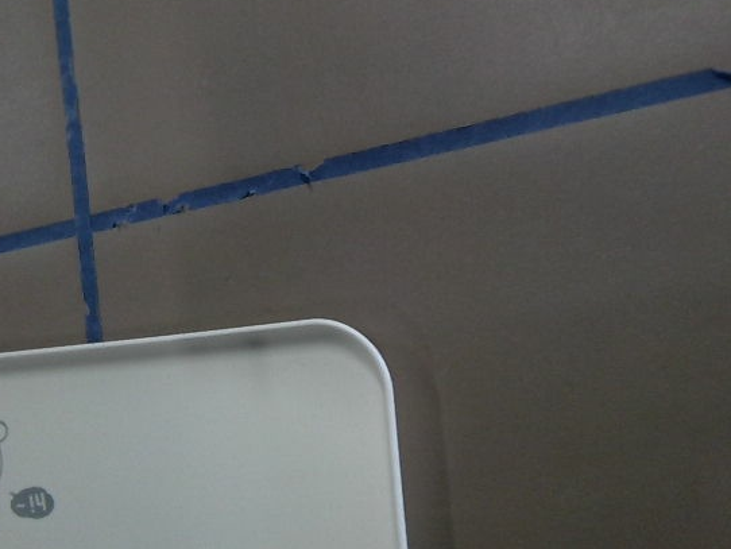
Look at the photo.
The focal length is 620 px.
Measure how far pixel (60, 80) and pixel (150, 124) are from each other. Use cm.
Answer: approx. 6.6 cm
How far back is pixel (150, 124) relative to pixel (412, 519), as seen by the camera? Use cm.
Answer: approx. 5.4 cm
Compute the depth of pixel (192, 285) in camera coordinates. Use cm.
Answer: approx. 31.5 cm
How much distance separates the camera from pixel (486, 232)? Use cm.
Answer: approx. 27.5 cm
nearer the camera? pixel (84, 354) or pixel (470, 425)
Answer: pixel (470, 425)
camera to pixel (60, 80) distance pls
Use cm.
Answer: approx. 34.7 cm
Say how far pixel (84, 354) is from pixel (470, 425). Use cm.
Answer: approx. 20.0 cm
